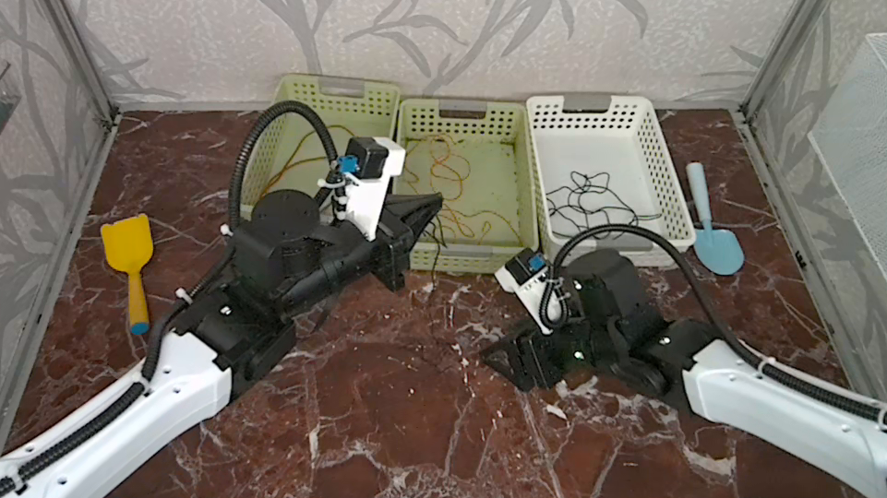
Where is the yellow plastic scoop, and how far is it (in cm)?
(129, 242), 104.2 cm
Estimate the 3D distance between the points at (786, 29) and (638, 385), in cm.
78.0
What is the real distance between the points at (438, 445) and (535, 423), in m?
0.129
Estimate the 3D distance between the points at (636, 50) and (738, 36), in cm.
17.1
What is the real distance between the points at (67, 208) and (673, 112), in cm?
107.6
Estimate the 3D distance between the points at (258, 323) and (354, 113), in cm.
67.3
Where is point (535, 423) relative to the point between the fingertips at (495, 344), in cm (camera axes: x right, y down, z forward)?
5.6, 11.0, 2.7
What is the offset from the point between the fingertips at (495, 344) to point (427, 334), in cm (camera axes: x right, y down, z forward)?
-8.0, 1.3, 10.5
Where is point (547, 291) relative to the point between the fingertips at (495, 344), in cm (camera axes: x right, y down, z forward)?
4.5, -8.3, -9.4
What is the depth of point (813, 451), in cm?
51.4
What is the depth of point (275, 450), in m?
0.855
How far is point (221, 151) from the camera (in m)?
1.180
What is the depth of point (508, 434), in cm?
86.8
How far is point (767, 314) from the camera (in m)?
0.983
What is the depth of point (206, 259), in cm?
104.1
